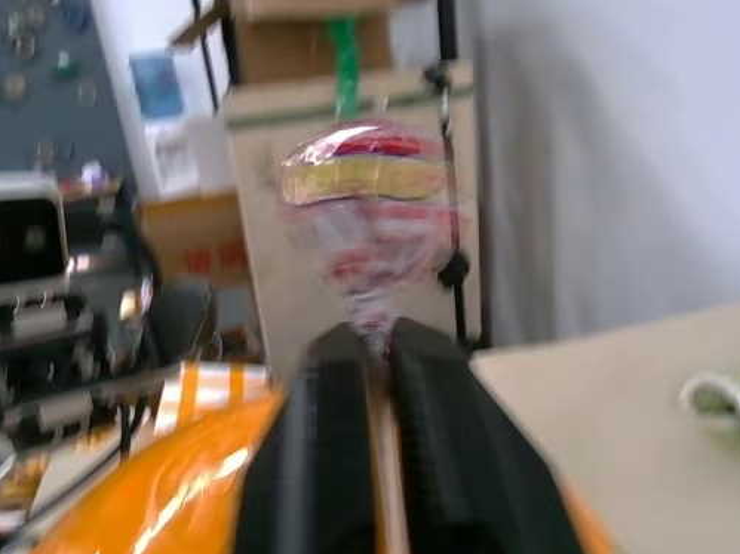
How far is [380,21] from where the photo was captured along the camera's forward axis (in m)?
0.923

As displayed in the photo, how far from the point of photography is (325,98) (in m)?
0.916

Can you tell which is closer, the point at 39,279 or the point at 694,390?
the point at 39,279

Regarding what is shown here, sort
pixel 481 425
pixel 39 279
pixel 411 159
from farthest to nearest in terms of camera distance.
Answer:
pixel 39 279
pixel 411 159
pixel 481 425

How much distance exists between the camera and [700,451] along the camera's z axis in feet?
1.490

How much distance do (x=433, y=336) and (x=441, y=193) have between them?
0.030 meters

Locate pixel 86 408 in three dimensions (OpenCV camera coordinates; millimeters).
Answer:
(-117, 54, 236)

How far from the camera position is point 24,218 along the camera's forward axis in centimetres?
24.4

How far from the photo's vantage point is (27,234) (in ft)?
0.801

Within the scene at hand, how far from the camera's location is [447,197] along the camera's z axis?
0.106 m

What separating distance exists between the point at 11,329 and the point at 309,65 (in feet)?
2.517

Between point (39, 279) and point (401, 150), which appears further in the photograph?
point (39, 279)

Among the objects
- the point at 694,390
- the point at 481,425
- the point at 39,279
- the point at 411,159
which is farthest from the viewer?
the point at 694,390

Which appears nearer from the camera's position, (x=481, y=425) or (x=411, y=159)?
(x=481, y=425)

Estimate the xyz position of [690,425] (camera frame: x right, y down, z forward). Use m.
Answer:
(0.264, 0.123, 0.486)

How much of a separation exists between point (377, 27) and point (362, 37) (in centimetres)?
2.8

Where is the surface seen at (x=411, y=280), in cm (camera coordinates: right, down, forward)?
(0.7, 0.1, 9.9)

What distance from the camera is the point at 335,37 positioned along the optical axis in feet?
2.963

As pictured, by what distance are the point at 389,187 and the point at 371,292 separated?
18 millimetres

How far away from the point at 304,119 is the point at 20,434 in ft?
2.469

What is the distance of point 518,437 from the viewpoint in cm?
6.8

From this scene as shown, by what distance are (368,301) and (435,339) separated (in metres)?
0.016

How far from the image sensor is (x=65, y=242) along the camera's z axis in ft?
0.834
